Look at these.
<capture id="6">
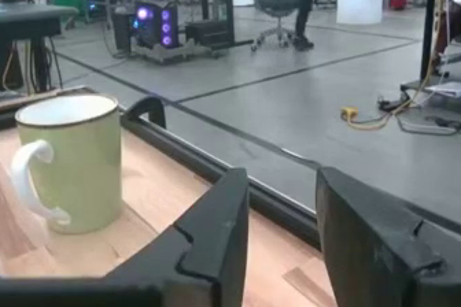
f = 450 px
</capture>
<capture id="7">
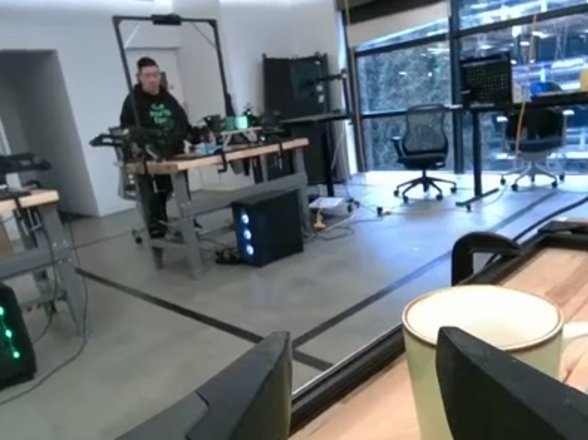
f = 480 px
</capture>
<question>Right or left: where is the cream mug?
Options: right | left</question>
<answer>right</answer>
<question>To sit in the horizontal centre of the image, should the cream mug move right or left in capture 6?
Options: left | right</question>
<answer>right</answer>
